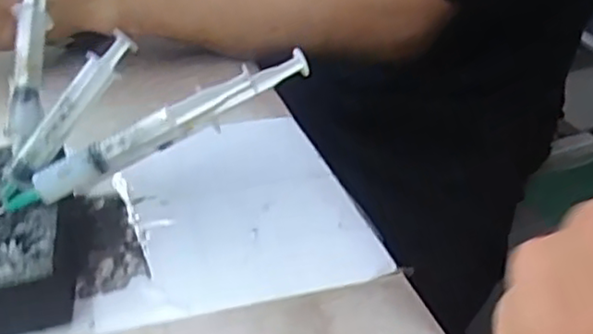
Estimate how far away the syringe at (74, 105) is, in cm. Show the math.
Endpoints: (123, 33), (4, 204)
Actual size ≈ 11.1 cm
Apparent size = √((123 - 4)² + (204 - 33)²) = 208 px
Focal length ≈ 690 px
Depth = focal length · actual size / apparent size = 690 · 11.1 / 208 = 36.8 cm
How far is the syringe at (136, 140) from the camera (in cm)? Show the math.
Endpoints: (4, 208), (306, 59)
Actual size ≈ 17.7 cm
Apparent size = √((306 - 4)² + (208 - 59)²) = 337 px
Depth = focal length · actual size / apparent size = 690 · 17.7 / 337 = 36.2 cm
